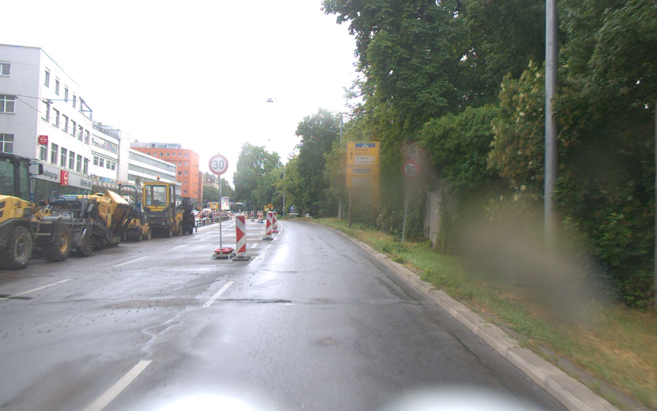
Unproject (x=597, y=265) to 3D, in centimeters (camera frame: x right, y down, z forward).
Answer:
(628, 134, 1305)

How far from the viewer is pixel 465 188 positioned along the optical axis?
16898 millimetres

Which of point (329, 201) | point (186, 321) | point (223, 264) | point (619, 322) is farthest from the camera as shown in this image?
point (329, 201)

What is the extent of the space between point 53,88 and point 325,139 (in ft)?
106

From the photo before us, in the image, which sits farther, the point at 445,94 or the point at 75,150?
the point at 75,150

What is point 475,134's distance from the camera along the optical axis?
52.8 feet

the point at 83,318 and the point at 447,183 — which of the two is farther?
the point at 447,183

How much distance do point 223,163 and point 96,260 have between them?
4426 millimetres

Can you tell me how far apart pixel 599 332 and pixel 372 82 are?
911 inches

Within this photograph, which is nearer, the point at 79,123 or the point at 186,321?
the point at 186,321

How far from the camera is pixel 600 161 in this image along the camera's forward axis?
1353cm

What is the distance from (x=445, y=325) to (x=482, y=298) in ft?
4.61

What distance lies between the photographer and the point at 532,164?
1366 centimetres

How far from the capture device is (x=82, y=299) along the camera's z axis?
9198 millimetres

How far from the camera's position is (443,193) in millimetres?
19121

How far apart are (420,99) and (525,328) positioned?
2124 cm

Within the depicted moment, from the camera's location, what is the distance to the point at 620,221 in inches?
513

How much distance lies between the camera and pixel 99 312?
810 cm

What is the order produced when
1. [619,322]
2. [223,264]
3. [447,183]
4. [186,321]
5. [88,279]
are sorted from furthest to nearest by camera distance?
[447,183], [223,264], [88,279], [619,322], [186,321]

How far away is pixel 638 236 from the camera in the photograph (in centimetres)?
1284

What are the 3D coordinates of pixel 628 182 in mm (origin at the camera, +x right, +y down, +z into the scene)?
(7017, -510, 13042)

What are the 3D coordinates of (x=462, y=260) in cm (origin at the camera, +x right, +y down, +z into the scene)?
(374, 147, 1562)

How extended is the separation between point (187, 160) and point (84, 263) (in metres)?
3.85
